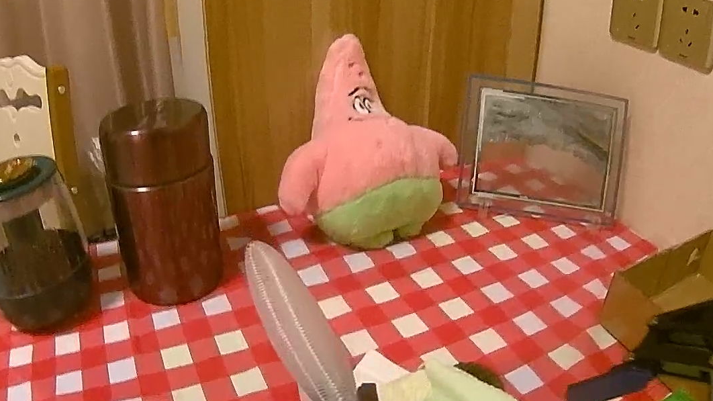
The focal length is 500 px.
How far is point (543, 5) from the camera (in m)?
0.657
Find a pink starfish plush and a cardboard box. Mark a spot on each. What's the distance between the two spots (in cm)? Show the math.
Pink starfish plush: pixel (364, 177), depth ≈ 52.0 cm
Cardboard box: pixel (704, 268), depth ≈ 51.8 cm
Difference across the image ≈ 44.1 cm
Depth difference = 52.0 - 51.8 = 0.2 cm
Straight-line distance = √(difference across the image² + depth difference²) = √(44.1² + 0.2²) = 44.1 cm
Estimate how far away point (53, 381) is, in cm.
40.4
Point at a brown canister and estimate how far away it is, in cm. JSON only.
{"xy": [156, 144], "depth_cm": 41.8}
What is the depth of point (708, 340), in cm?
21.2
